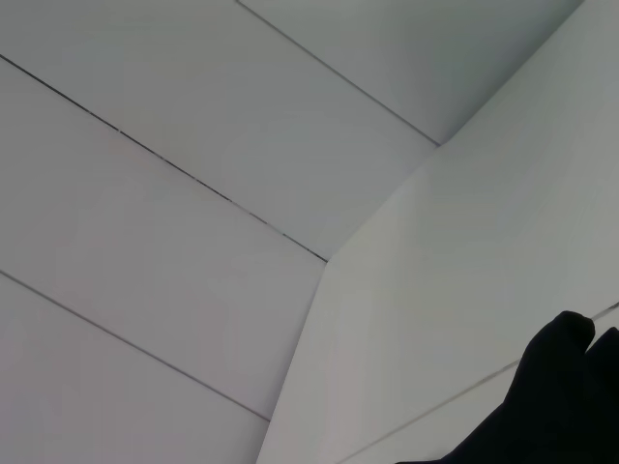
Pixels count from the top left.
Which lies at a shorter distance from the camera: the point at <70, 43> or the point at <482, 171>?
the point at <482, 171>
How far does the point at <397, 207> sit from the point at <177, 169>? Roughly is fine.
454 mm
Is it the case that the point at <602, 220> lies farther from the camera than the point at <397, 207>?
no
